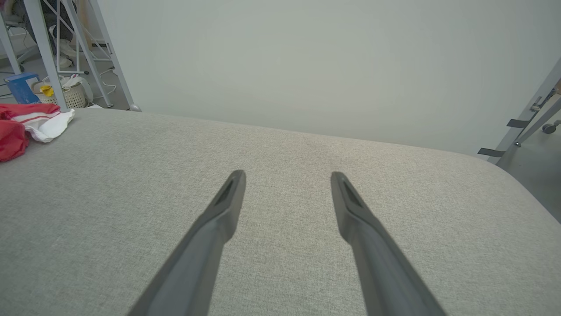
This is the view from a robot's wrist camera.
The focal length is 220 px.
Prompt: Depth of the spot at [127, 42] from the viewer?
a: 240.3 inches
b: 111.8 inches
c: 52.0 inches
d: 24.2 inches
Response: d

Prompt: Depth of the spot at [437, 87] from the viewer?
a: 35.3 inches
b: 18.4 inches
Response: b

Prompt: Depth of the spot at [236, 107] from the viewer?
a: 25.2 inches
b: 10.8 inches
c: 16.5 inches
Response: a

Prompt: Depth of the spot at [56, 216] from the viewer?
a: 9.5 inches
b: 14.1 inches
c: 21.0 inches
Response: a

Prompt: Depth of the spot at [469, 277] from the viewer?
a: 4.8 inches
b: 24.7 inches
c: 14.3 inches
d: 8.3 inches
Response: d

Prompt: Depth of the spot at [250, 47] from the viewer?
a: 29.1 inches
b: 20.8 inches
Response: b

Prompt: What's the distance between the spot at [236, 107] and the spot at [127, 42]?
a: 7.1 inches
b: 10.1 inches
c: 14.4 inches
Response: c

